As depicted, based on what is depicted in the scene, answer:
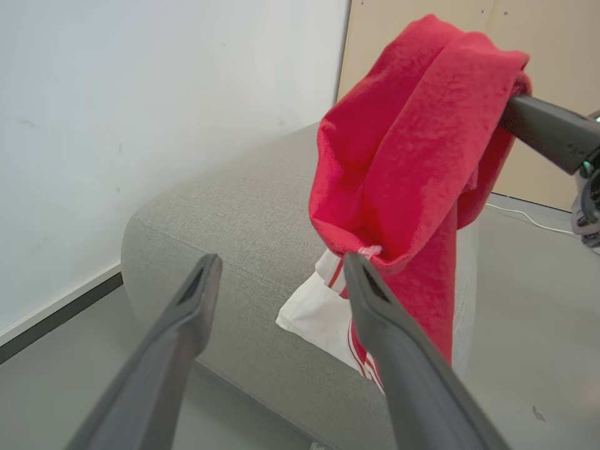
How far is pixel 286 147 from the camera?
0.717 m

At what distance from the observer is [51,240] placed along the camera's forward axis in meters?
0.588

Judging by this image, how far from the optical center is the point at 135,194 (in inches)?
29.14

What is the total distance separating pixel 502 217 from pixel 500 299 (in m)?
0.559

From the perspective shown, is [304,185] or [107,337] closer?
[304,185]

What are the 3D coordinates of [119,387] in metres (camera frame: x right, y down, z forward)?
(-0.037, 0.033, 0.058)

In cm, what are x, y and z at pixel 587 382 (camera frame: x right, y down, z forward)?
(64.0, 34.9, 67.3)

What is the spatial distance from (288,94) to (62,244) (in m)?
0.973

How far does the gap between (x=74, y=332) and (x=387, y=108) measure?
0.792m

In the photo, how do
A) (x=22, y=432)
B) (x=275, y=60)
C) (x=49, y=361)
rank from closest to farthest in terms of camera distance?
(x=22, y=432), (x=49, y=361), (x=275, y=60)

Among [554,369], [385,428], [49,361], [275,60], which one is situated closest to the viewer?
[385,428]

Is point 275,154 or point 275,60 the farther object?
point 275,60

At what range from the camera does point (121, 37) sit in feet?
1.966

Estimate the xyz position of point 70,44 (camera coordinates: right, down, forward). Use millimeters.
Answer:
(-418, -333, 521)

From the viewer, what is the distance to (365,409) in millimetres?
354

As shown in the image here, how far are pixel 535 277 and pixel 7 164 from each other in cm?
137.5

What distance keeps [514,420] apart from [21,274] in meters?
1.019

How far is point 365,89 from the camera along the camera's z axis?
179 millimetres

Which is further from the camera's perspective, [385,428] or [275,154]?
[275,154]

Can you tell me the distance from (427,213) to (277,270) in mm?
267

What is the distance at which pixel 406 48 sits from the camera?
0.170 metres

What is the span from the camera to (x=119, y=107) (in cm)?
64.0

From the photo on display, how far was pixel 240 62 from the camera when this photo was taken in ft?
3.069
